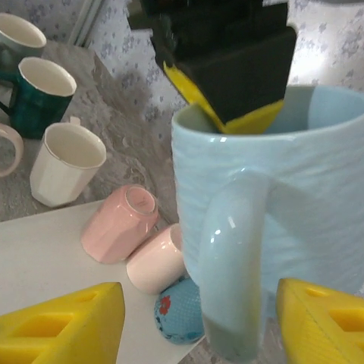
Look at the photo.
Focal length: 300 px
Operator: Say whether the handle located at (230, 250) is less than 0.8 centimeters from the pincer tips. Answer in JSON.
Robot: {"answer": false}
